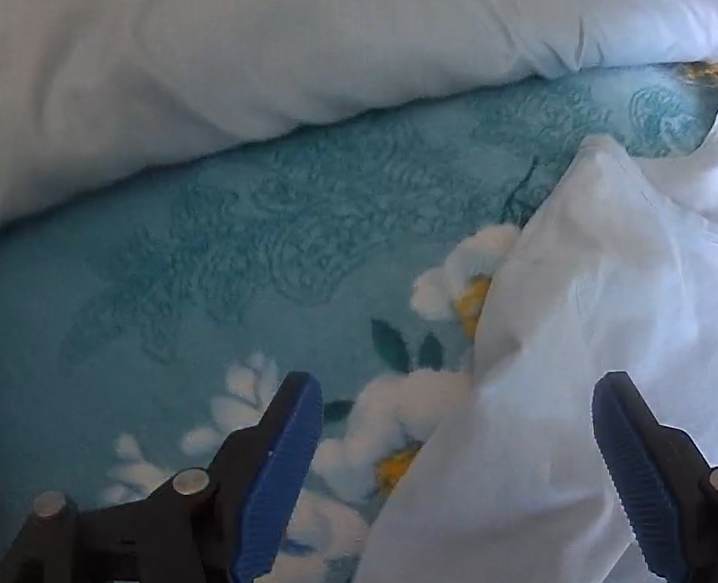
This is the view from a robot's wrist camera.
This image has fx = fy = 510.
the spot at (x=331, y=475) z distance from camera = 0.190 m
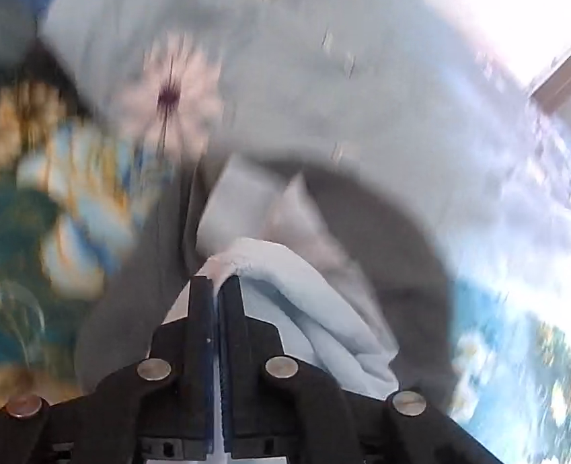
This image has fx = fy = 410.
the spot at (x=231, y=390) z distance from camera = 0.081 m
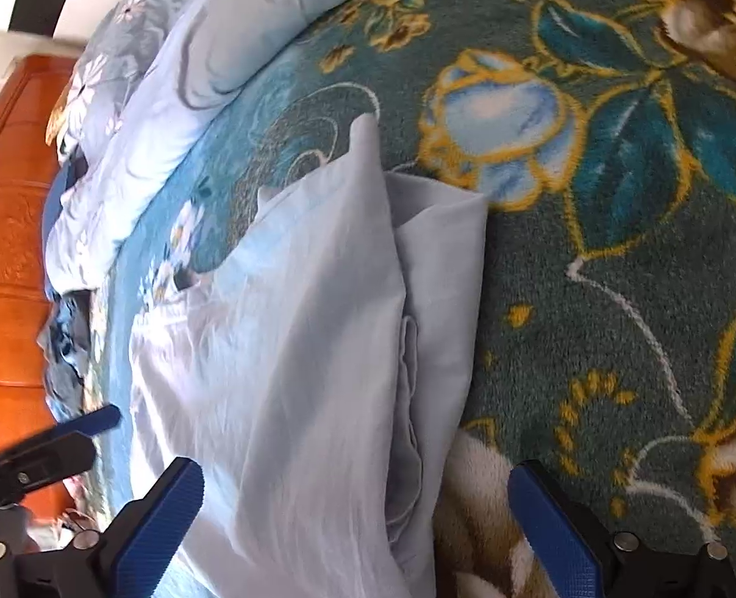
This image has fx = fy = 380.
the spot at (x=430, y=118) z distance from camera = 0.144 m
